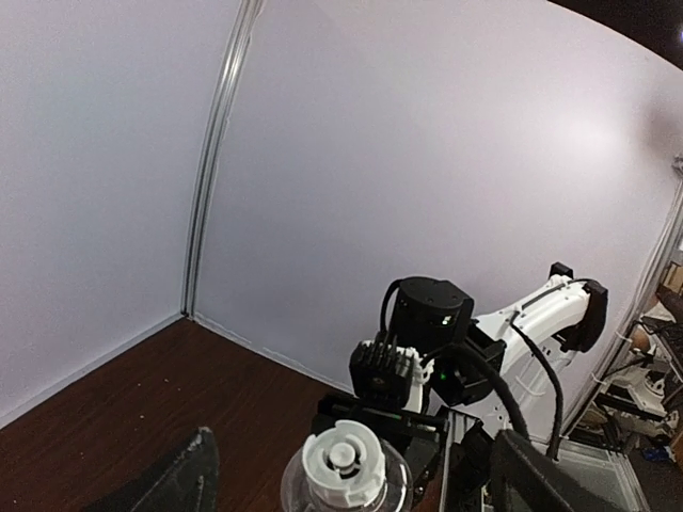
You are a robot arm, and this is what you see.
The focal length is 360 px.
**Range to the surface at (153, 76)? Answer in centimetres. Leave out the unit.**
53.6

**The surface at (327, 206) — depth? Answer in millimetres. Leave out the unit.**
747

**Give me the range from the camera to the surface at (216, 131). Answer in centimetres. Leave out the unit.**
75.7

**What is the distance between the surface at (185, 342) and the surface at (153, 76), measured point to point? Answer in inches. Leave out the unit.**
22.8

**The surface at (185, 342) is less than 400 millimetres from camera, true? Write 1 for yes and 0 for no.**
0

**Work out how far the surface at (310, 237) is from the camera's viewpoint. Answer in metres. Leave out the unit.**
0.775

